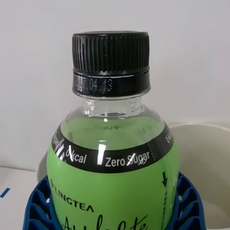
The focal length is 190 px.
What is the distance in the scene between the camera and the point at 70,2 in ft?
1.049

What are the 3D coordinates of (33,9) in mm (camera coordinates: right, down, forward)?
(-154, -200, 343)

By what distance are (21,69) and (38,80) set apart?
0.046 metres

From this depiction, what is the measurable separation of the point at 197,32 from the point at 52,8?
257mm

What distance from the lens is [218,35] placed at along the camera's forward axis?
0.945 ft

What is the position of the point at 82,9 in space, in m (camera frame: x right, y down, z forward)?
(-0.057, -0.187, 0.322)

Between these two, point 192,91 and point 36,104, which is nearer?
point 192,91

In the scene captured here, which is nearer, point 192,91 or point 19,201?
point 192,91

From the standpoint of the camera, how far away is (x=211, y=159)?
1.297ft

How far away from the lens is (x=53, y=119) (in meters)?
0.496

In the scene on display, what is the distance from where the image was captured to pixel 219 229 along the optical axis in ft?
0.738

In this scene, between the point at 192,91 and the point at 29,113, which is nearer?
the point at 192,91

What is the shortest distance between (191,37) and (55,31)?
24.9 centimetres

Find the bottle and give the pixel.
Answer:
(113,181)

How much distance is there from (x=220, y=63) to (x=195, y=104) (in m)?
0.083

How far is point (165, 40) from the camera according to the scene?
31.1 cm

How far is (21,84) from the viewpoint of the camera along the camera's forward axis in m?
0.448

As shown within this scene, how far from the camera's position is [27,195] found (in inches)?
24.94
